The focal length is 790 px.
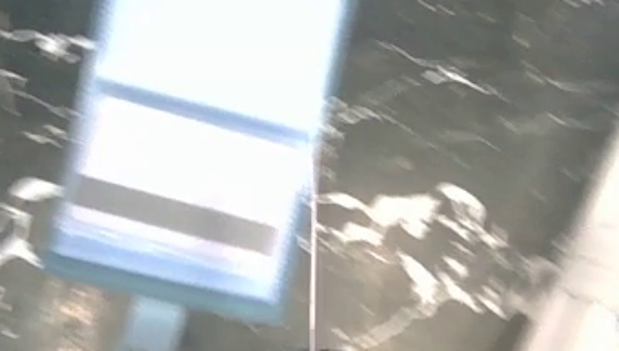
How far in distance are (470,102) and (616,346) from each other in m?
0.13

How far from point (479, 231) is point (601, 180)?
2.23 inches

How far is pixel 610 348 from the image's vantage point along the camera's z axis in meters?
0.35

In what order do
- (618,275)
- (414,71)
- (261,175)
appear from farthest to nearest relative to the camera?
(414,71)
(261,175)
(618,275)

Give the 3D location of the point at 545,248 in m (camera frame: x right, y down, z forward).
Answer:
(0.107, 0.033, 0.355)

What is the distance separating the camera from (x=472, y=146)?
1.179 feet

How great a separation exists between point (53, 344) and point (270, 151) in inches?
4.89

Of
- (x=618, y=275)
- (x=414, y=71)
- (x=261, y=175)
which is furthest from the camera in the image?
(x=414, y=71)

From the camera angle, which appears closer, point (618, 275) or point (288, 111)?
point (618, 275)

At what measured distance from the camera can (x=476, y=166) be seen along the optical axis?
0.36m

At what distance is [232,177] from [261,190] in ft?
0.04

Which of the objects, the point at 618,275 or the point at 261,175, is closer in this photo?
the point at 618,275

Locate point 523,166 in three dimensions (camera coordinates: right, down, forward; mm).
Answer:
(97, -4, 360)

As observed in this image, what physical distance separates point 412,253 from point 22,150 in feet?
0.57

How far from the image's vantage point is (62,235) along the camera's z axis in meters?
0.33

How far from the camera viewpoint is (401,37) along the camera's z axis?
364 millimetres

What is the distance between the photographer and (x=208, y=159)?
0.34 meters

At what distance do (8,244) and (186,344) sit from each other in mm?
87

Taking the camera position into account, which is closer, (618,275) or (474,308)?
(618,275)

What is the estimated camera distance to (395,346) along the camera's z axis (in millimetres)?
344

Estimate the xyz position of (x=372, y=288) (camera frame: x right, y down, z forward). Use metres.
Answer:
(0.028, 0.050, 0.347)

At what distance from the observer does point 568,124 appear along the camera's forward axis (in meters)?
0.36

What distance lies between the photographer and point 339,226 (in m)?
0.35
